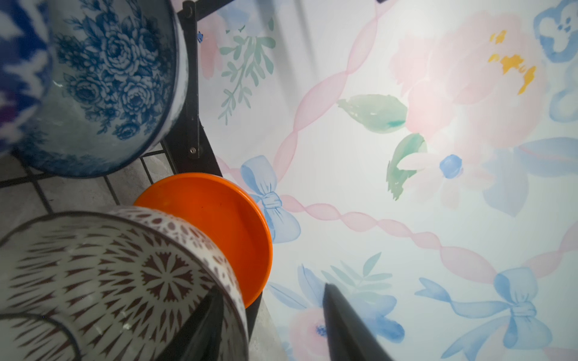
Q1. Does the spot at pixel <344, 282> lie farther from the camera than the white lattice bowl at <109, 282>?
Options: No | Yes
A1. Yes

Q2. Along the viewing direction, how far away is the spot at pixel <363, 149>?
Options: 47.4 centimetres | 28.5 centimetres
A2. 28.5 centimetres

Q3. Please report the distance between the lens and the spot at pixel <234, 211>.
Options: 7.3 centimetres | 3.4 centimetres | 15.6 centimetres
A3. 15.6 centimetres

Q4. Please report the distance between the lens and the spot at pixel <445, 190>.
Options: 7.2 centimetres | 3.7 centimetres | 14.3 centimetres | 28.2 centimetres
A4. 28.2 centimetres

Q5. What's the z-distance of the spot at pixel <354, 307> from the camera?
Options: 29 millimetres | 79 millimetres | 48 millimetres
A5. 79 millimetres

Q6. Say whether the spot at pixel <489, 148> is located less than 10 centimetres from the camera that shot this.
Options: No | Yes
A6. No

